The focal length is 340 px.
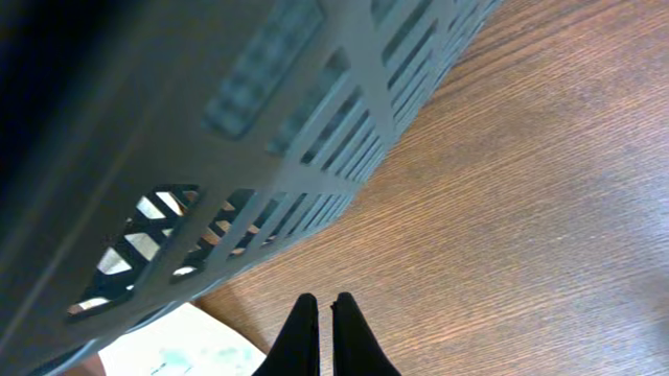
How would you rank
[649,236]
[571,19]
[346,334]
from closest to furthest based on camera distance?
[346,334]
[649,236]
[571,19]

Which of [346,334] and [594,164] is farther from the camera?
[594,164]

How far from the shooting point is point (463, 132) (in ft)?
0.870

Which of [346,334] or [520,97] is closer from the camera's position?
[346,334]

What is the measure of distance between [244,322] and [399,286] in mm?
144

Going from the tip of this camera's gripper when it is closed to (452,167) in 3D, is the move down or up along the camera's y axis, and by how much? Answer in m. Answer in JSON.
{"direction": "up", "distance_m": 0.050}

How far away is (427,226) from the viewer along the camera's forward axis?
0.876 ft

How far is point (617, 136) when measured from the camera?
0.774 feet

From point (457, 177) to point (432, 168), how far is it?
0.79 inches

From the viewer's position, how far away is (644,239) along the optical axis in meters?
0.227

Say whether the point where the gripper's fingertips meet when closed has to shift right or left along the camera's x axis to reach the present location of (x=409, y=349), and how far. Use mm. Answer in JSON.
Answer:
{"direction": "right", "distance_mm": 58}

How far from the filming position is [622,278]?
22.9 centimetres

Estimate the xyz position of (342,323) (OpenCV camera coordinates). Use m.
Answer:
(0.001, 0.029, 0.072)

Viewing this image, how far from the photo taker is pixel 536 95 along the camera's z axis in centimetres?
25.3

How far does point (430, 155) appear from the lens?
0.271 metres

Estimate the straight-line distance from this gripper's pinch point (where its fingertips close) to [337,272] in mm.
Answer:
192

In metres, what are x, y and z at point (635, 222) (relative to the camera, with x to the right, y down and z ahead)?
(0.205, 0.023, 0.229)

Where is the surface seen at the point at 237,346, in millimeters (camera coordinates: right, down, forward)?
(-85, 136, 293)

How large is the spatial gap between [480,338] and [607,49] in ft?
0.755

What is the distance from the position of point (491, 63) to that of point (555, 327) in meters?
0.201

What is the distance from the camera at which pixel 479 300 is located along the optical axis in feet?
0.829

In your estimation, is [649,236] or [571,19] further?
[571,19]

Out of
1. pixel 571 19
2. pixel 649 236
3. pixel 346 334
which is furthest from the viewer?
pixel 571 19

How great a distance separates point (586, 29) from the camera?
24.7cm

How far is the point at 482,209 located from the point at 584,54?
135 millimetres

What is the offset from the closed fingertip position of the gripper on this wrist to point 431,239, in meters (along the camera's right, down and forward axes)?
(0.076, 0.006, 0.170)

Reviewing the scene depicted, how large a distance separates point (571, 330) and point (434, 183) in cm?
13.9
